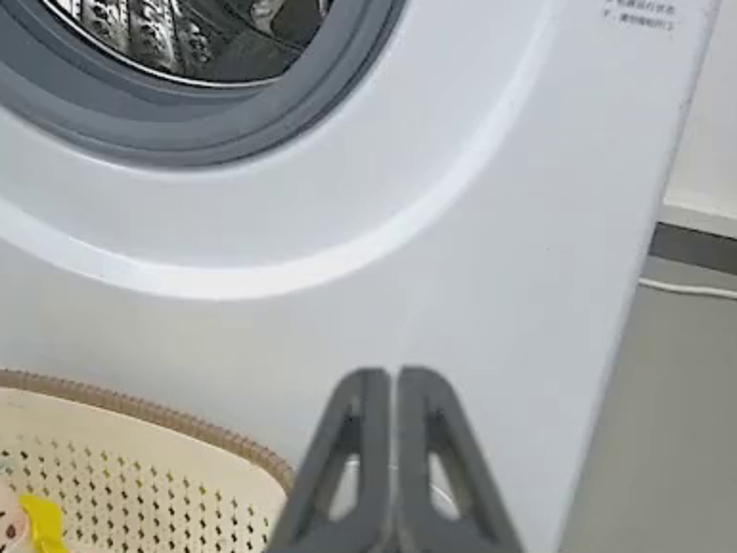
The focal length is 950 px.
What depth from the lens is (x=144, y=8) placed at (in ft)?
2.617

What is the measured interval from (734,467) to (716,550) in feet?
0.331

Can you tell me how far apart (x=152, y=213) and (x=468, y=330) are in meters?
0.205

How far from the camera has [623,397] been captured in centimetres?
87.8

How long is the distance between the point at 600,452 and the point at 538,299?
38.0 centimetres

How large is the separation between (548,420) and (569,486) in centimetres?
5.3

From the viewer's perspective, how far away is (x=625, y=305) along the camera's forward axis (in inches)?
18.59

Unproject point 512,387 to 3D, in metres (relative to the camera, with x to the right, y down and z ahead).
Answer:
(0.080, 0.062, 0.524)

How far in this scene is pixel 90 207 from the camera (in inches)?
23.05

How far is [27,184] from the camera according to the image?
1.954 feet

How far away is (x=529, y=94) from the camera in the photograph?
42.8 centimetres

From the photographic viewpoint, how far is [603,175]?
1.432 feet

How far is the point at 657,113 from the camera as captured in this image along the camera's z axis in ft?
1.353

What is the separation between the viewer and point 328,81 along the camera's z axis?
48.2 centimetres

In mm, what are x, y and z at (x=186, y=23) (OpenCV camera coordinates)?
(-158, -219, 834)

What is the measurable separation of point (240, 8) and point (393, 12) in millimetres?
459

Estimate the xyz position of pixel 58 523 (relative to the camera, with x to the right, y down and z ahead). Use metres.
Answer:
(-0.196, 0.156, 0.587)

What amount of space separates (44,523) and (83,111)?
25.2 centimetres
